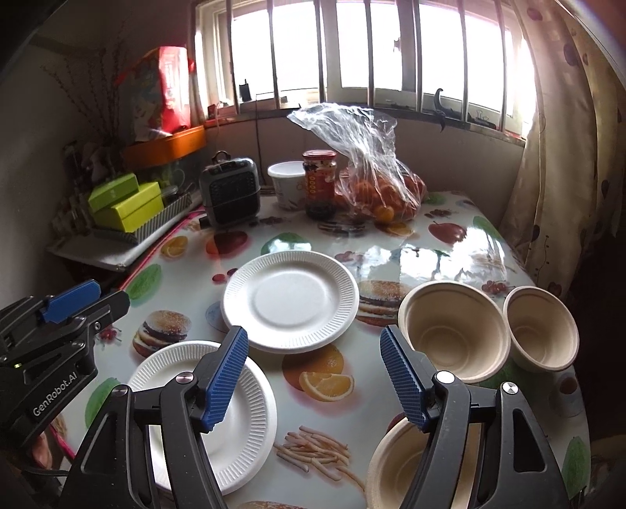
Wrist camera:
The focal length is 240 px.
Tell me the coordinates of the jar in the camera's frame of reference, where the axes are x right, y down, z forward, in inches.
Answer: (0.6, -7.4, 16.3)
